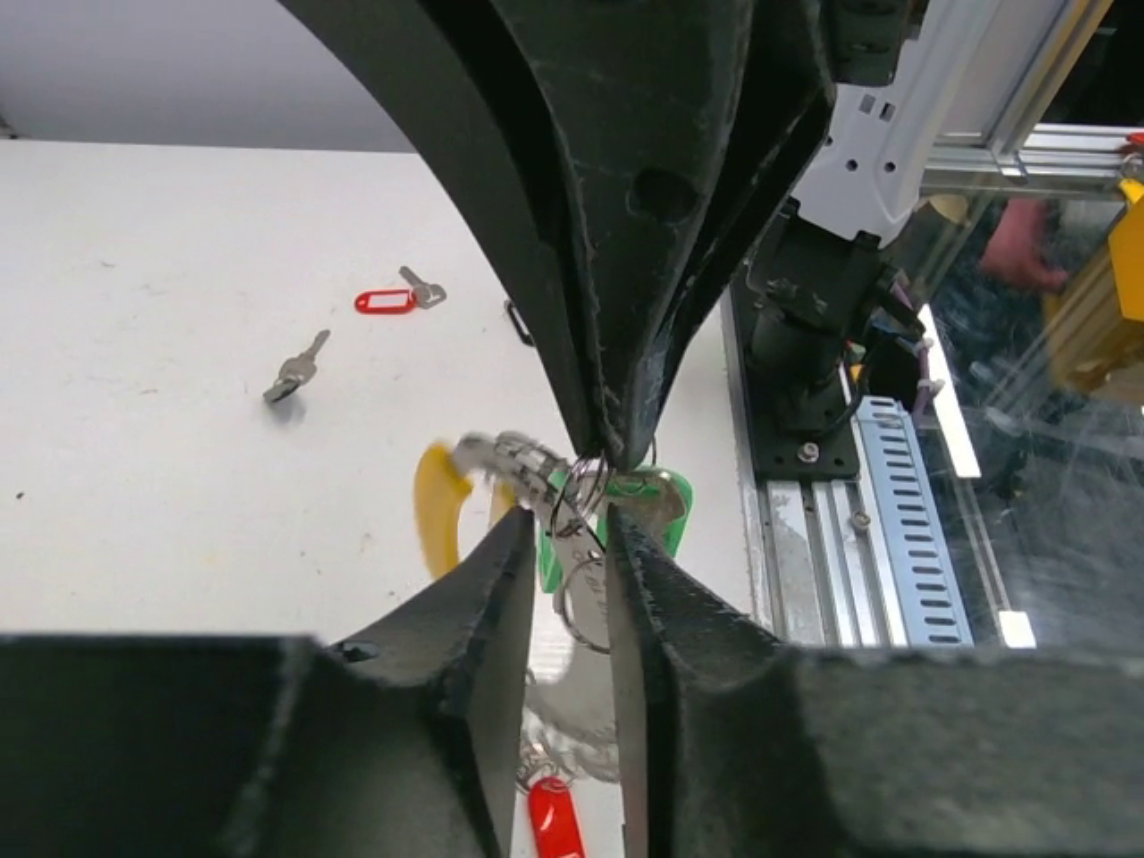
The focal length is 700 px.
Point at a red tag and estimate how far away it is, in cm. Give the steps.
Location: (549, 796)
Edges: (531, 824), (575, 815)
Span in the image = √((575 - 531)² + (824 - 815)²) = 45 px
True span ≈ 2.2 cm
Distance = focal length · true span / span in the image = 700 · 2.2 / 45 = 34.2 cm
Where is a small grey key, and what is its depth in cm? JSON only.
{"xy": [426, 294], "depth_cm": 55.1}
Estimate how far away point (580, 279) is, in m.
0.10
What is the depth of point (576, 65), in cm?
6.5
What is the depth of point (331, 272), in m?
0.57
